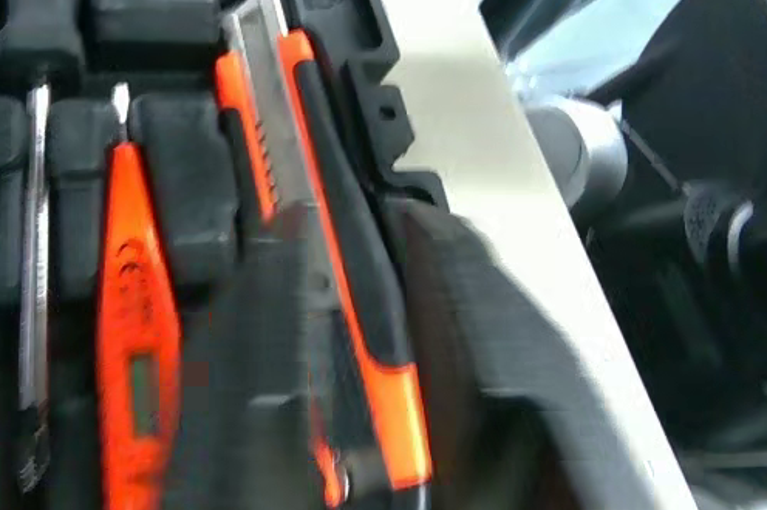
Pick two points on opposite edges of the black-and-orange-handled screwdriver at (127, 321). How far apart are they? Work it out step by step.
True size: about 1.6 cm
Edge pixels: (98, 321), (178, 321)
Apparent size = 178 - 98 = 80 px
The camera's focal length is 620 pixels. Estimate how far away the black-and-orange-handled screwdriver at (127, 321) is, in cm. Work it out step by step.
Distance from the camera = focal length * true size / apparent size = 620 * 1.6 / 80 = 12.4 cm
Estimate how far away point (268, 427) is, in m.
0.063
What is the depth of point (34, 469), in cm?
11.4
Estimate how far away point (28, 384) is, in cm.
12.0
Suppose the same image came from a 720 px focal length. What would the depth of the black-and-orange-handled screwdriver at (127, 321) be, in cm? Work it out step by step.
Distance from the camera = focal length * true size / apparent size = 720 * 1.6 / 80 = 14.4 cm
